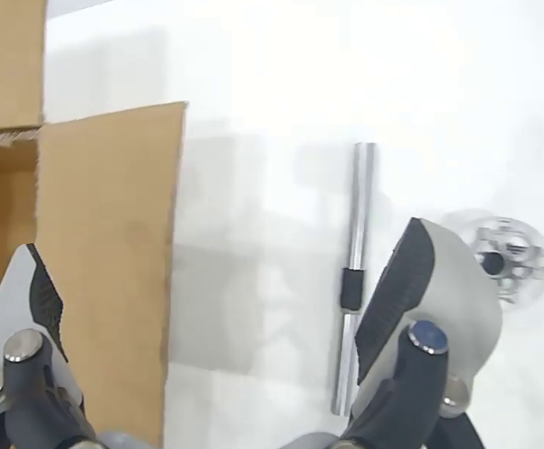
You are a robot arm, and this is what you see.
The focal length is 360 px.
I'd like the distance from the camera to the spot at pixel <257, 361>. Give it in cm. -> 34.5 cm
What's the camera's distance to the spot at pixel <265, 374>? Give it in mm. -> 342 mm
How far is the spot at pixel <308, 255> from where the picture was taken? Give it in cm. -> 32.7 cm
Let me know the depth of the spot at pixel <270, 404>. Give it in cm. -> 34.1 cm
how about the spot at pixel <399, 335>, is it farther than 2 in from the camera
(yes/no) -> Yes
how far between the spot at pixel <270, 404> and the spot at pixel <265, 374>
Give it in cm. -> 2.7 cm
